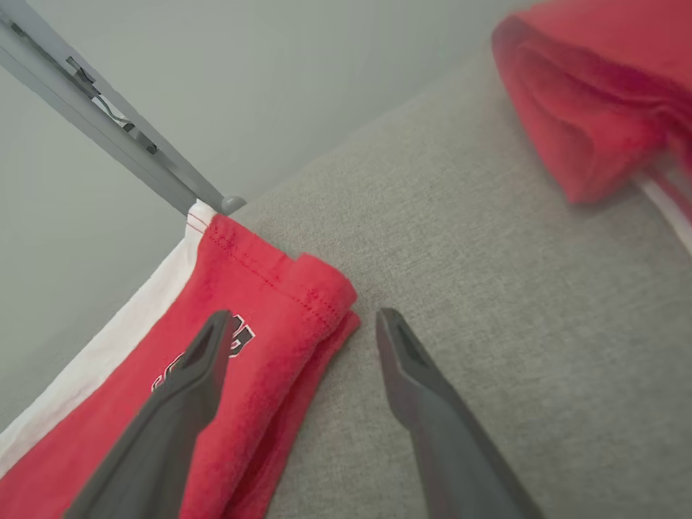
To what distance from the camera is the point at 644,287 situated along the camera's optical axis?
0.404 ft

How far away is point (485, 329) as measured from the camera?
0.137m

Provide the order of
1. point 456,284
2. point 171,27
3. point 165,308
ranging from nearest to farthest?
point 456,284 < point 165,308 < point 171,27

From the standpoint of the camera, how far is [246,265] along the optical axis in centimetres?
19.9

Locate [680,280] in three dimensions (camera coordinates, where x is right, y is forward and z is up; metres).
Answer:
(0.103, 0.119, -0.006)

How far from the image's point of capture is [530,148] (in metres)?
0.185

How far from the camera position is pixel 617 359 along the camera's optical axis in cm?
11.5

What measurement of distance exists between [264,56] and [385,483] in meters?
0.448

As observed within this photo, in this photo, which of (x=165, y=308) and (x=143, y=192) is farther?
(x=143, y=192)

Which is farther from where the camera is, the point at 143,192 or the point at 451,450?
the point at 143,192

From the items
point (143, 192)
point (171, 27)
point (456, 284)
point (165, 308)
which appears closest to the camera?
point (456, 284)

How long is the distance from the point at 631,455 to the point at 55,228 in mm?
693

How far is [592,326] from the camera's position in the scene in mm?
123

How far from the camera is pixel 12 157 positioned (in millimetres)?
423

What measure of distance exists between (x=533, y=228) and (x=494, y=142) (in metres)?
0.068

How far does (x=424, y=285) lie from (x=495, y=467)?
0.100 meters

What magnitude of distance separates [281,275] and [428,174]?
0.102 metres

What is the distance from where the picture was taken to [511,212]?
166 millimetres

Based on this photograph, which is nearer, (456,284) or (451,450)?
(451,450)

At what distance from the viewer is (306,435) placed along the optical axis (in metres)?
0.140

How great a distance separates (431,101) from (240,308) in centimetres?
19.7

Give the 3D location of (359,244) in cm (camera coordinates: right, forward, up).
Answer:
(0.7, 19.8, 0.8)

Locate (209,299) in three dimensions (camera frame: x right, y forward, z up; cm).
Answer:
(-7.9, 19.6, -2.3)
